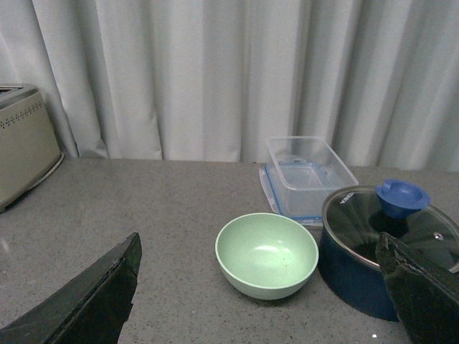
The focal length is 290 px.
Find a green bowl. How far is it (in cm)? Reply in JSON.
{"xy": [267, 255], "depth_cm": 44.0}
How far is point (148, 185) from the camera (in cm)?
62.5
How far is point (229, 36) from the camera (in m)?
0.563
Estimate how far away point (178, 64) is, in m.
0.589
